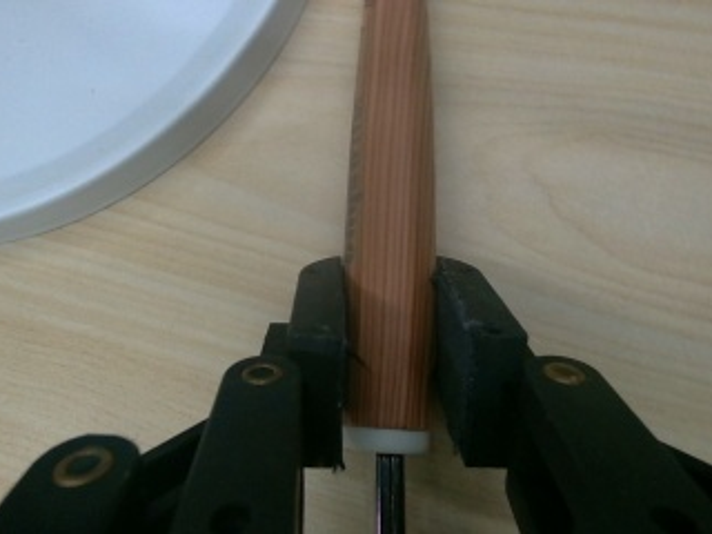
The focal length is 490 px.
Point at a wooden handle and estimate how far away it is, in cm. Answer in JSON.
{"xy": [392, 188], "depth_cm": 8.5}
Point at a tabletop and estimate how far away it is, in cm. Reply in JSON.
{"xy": [630, 167], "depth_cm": 11.3}
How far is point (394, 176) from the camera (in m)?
0.086
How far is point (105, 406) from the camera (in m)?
0.120
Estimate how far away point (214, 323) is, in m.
0.120
